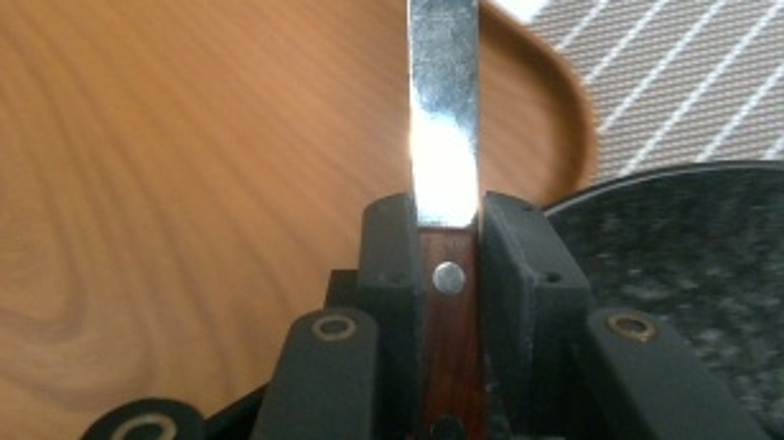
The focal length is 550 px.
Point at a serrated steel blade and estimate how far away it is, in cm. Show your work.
Location: (444, 57)
Edge pixels: (411, 66), (477, 66)
Size in pixels = 477 - 411 = 66 px
Real size ~ 1.2 cm
Distance from the camera = focal length * real size / size in pixels = 550 * 1.2 / 66 = 10.0 cm
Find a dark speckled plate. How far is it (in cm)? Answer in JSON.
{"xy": [749, 273], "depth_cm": 12.5}
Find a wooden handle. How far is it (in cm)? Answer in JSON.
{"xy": [444, 324], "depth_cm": 8.9}
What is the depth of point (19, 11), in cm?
17.8
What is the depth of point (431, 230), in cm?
9.4
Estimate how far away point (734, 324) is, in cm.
12.4
